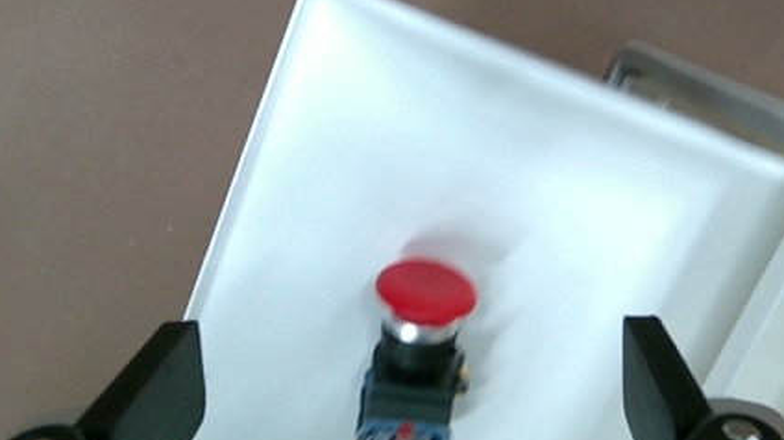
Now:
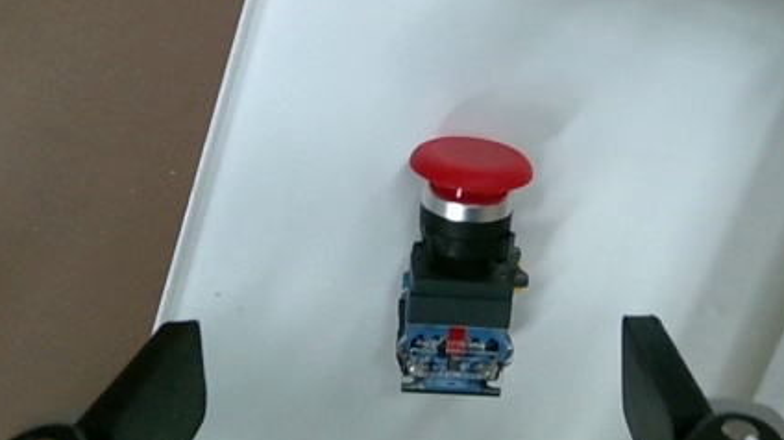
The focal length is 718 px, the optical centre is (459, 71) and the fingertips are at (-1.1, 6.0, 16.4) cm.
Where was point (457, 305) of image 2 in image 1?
[407, 405]
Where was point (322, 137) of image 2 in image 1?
[304, 253]
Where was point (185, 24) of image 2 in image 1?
[190, 102]
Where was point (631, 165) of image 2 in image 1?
[562, 289]
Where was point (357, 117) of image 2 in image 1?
[334, 238]
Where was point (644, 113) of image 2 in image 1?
[575, 248]
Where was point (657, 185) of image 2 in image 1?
[583, 306]
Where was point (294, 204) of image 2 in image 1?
[277, 305]
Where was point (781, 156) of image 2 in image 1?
[688, 288]
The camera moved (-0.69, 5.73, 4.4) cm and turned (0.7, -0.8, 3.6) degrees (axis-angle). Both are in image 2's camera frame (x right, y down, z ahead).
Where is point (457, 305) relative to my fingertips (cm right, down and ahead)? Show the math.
In image 1: (407, 405)
Lens distortion: small
Corrected for the turn = (407, 405) rotated by (-0.7, 0.8, -3.6) degrees = (438, 418)
Disparity in y = 418 - 305 = 113 px
Pixels from centre = 418 - 71 = 347 px
Depth = (focal length * move down - pixels from centre * move ahead) / disparity = (718 * 5.73 - 347 * 4.4) / 113 = (4114.14 - 1526.8) / 113 = 2587.34 / 113 = 22.9 cm
Right of the camera = (x - centre x) * depth / focal length = (457 - 459) * 22.9 / 718 = -0.1 cm
Down from the camera = (y - centre y) * depth / focal length = (305 - 71) * 22.9 / 718 = 7.5 cm
From the fingertips = (right, down, depth) - fingertips = (-0.1, 7.5, 22.9) - (-1.1, 6.0, 16.4) = (1.0, 1.5, 6.5) cm
Would closing now pinch that exact spot? no
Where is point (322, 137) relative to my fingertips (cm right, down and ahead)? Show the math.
In image 1: (304, 253)
Lens distortion: small
Corrected for the turn = (304, 253) rotated by (-0.7, 0.8, -3.6) degrees = (326, 271)
Disparity in y = 271 - 137 = 134 px
Pixels from centre = 271 - 71 = 200 px
Depth = (focal length * move down - pixels from centre * move ahead) / disparity = (718 * 5.73 - 200 * 4.4) / 134 = (4114.14 - 880) / 134 = 3234.14 / 134 = 24.1 cm
Right of the camera = (x - centre x) * depth / focal length = (322 - 459) * 24.1 / 718 = -4.6 cm
Down from the camera = (y - centre y) * depth / focal length = (137 - 71) * 24.1 / 718 = 2.2 cm
From the fingertips = (right, down, depth) - fingertips = (-4.6, 2.2, 24.1) - (-1.1, 6.0, 16.4) = (-3.5, -3.8, 7.7) cm
Would closing now pinch that exact spot? no
